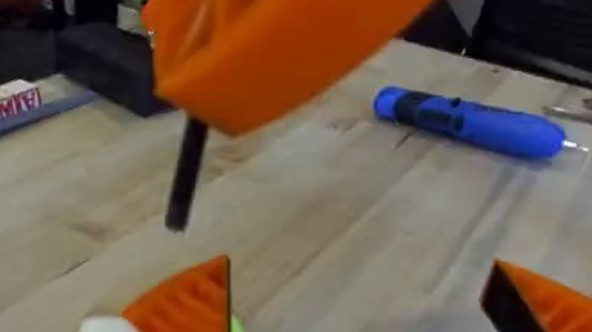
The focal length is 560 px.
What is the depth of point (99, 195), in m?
0.51
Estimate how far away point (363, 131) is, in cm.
65.3
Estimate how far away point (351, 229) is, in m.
0.49
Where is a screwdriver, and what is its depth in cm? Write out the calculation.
Position in the image: (517, 134)
Edges: (373, 103), (587, 149)
Size in pixels = √((587 - 373)² + (149 - 103)²) = 219 px
Real size ≈ 25.0 cm
Distance = focal length · real size / size in pixels = 560 · 25.0 / 219 = 63.9 cm
